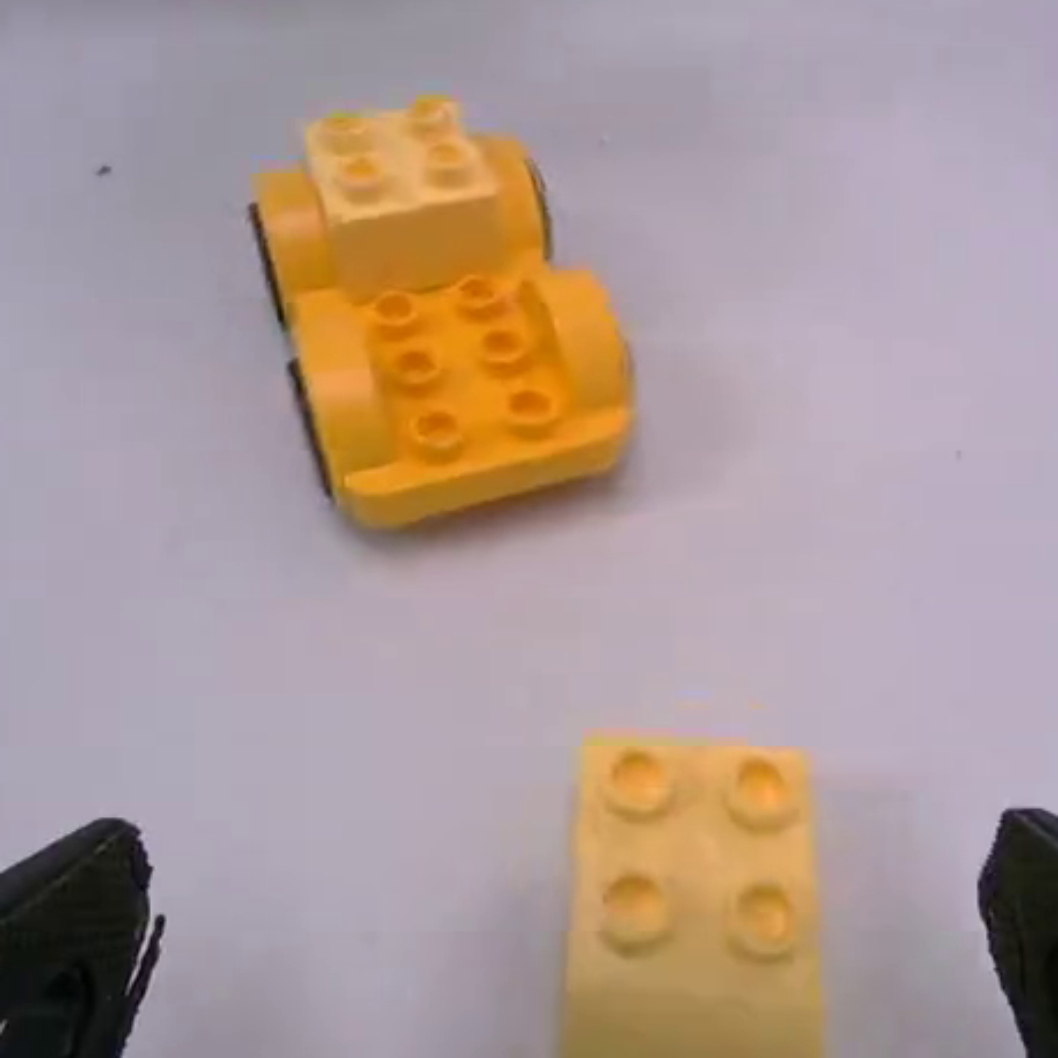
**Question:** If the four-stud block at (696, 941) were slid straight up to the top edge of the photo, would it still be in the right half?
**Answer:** Yes.

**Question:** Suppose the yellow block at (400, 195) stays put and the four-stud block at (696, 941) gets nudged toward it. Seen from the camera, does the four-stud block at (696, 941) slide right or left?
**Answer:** Left.

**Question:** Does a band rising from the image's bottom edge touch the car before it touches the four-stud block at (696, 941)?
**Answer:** No.

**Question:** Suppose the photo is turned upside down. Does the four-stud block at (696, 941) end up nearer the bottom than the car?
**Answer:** No.

